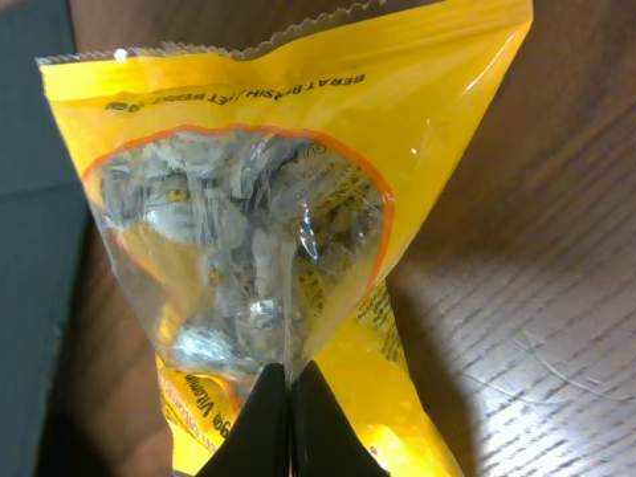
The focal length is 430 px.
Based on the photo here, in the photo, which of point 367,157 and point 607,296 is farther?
point 607,296

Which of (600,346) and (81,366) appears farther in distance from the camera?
(81,366)

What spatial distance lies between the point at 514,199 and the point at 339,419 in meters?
0.08

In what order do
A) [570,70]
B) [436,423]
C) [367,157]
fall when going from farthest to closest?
[436,423] > [570,70] > [367,157]

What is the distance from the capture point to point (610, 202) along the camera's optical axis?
113 mm

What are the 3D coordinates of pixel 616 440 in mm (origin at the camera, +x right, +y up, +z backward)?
(81, -55, -121)

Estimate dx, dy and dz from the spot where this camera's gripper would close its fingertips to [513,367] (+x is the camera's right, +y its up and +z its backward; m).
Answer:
(0.063, -0.003, -0.033)

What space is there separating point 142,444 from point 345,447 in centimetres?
16.1

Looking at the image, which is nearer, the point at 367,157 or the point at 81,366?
the point at 367,157

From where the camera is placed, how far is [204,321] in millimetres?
94

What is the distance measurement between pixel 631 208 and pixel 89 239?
0.609 feet

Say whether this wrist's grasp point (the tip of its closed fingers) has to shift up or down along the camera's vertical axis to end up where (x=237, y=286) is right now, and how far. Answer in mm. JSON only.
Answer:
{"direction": "up", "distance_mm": 24}

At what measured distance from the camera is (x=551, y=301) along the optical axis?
0.12 metres

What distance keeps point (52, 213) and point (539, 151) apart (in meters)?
0.18

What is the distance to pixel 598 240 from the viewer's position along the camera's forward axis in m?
0.12

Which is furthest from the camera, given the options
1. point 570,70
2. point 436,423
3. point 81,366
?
point 81,366

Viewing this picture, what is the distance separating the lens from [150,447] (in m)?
0.18

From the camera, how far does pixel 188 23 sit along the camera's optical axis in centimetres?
14.4

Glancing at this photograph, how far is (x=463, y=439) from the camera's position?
136 mm

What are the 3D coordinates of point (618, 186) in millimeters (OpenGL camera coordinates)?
(75, 13, -112)

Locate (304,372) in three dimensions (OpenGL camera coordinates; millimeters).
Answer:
(-3, -28, -88)

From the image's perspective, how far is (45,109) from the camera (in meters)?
0.17

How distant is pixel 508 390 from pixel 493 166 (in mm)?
65

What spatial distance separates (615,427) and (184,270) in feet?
0.40

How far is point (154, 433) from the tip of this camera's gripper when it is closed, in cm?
12.0

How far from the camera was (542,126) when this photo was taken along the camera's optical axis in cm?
11.5

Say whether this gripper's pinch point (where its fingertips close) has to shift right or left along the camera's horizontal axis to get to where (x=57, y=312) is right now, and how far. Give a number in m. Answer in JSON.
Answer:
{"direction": "left", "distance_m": 0.094}
